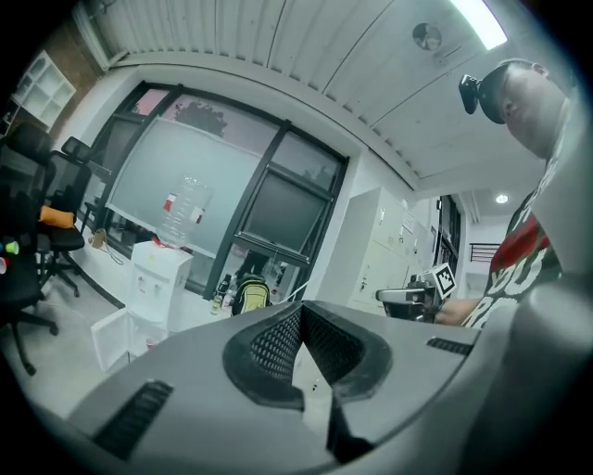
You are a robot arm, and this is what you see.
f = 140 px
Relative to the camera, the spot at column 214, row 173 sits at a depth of 1.28 metres.
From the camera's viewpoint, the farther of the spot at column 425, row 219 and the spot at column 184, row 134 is the spot at column 425, row 219.
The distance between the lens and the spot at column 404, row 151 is 1.46 metres.
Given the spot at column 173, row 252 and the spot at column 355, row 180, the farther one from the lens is the spot at column 355, row 180.
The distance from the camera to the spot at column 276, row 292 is 1.58 metres.
